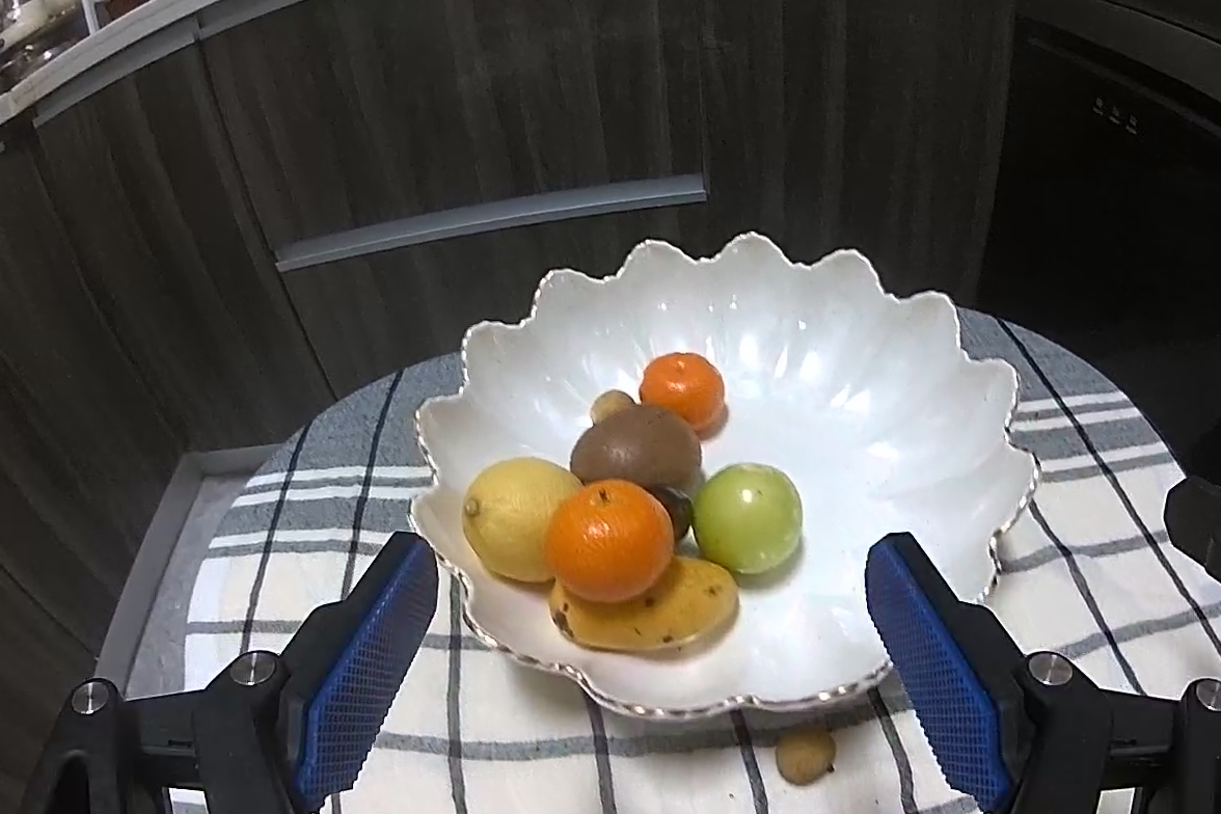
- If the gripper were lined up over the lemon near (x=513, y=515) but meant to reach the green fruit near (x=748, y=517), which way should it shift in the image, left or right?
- right
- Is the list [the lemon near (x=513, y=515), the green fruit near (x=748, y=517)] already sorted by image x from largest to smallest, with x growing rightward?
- no
